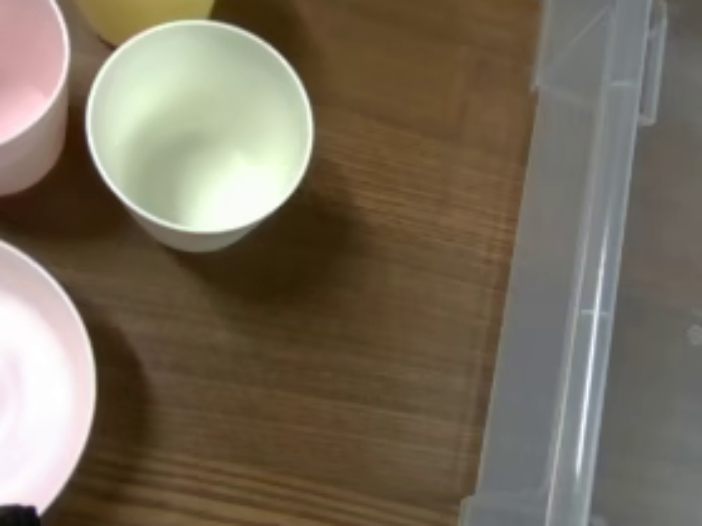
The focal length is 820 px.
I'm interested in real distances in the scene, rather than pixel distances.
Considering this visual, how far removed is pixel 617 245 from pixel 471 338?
0.445 ft

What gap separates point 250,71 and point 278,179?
44mm

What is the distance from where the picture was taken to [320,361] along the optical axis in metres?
0.363

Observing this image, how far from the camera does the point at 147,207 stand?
0.362 metres

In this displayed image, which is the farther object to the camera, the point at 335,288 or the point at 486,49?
the point at 486,49

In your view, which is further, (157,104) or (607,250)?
(157,104)

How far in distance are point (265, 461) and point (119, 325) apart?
0.083 meters

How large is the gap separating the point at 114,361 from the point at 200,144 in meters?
0.100

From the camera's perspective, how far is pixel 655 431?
0.386 metres

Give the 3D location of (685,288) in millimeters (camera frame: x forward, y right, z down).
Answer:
(402, 172, 13)

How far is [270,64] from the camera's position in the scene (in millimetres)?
305

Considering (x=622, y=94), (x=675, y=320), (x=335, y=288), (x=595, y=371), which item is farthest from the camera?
(x=675, y=320)

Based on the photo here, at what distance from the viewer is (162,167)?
0.368 m

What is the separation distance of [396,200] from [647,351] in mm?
145

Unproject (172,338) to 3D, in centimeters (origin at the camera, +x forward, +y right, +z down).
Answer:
(35.4, -7.4, 3.2)

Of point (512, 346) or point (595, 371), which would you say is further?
point (512, 346)

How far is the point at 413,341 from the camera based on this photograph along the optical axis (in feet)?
1.225

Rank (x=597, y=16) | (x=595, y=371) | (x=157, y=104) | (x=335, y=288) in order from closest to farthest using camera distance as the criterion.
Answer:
(x=595, y=371)
(x=597, y=16)
(x=157, y=104)
(x=335, y=288)

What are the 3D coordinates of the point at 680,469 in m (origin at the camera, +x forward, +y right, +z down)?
(0.385, 0.162, 0.101)

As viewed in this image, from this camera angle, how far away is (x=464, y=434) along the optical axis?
36.8cm

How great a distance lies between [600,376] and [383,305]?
0.147 meters

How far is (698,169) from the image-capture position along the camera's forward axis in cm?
41.9

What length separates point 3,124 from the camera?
0.358 metres
